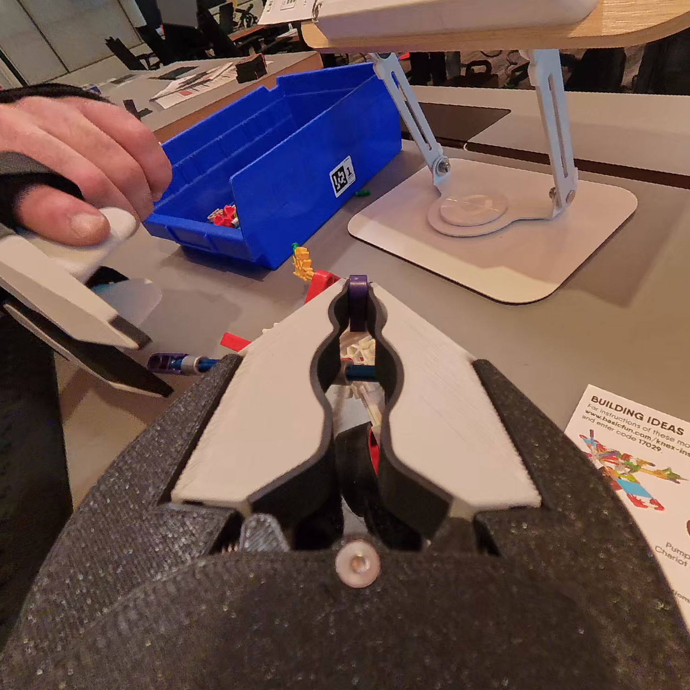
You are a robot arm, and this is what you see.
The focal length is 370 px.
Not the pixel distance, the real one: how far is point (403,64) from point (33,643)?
Roughly 3.603 m in a straight line.
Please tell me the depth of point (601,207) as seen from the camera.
About 0.298 m.
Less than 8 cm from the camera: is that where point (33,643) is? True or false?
true
